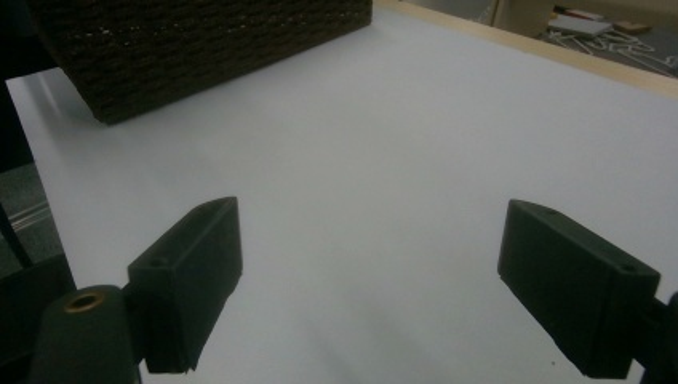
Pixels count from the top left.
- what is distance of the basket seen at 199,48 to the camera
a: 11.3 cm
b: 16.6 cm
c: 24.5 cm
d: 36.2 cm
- d
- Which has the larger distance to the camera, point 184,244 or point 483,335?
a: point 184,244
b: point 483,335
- b
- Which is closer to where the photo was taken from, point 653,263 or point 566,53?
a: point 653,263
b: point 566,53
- a
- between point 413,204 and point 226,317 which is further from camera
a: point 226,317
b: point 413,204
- b
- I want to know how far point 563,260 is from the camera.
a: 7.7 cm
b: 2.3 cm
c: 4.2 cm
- a
